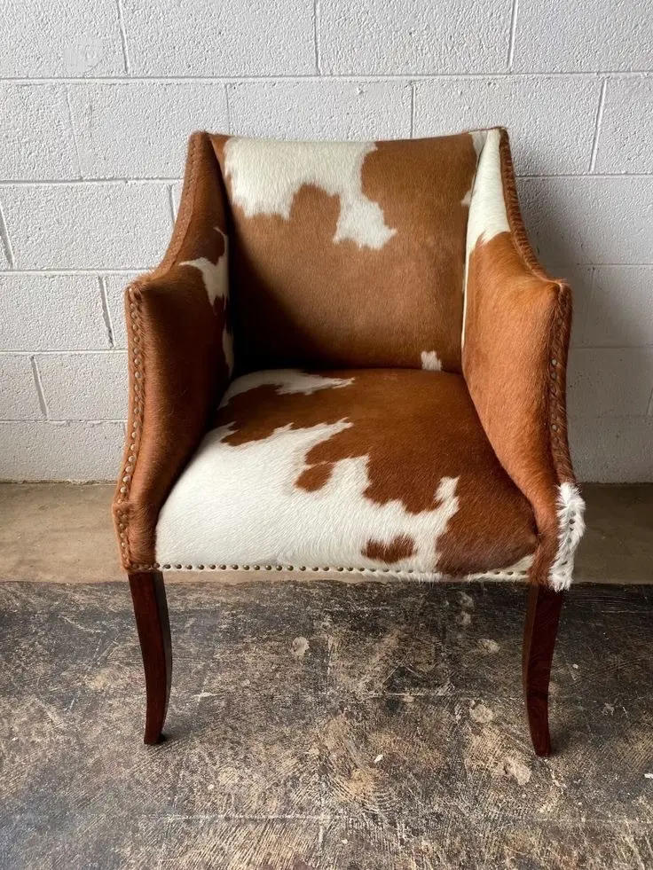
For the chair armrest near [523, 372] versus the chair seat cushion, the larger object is the chair armrest.
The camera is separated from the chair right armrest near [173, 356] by 1.47m.
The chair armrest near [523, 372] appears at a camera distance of 1.39m.
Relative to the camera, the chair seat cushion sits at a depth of 1.42m.
